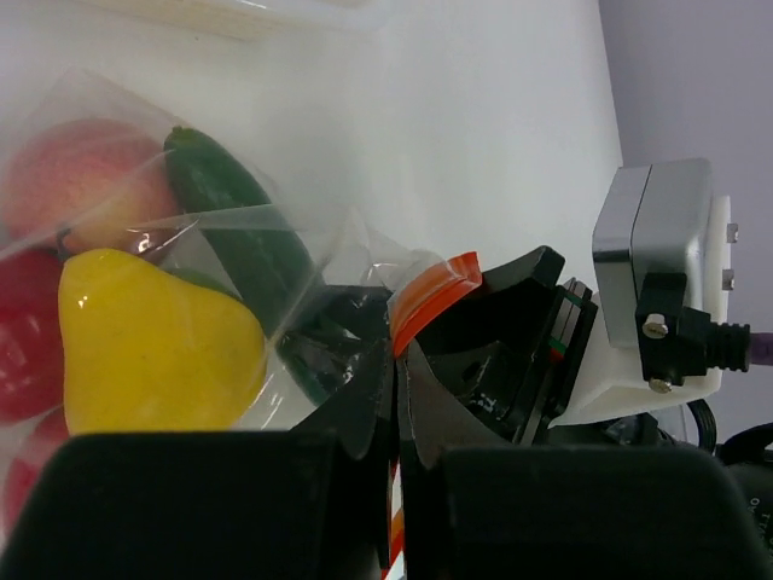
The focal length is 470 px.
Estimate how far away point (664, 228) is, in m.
0.110
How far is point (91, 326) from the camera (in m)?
0.194
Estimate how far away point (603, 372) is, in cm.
13.8
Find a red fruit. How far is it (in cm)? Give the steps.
Position in the image: (30, 337)
Edge pixels: (32, 250), (32, 416)
Size in pixels = 416 - 250 = 166 px
True size: about 7.3 cm
Distance from the camera = focal length * true size / size in pixels = 470 * 7.3 / 166 = 20.7 cm
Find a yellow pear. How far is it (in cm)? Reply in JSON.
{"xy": [164, 351], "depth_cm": 20.1}
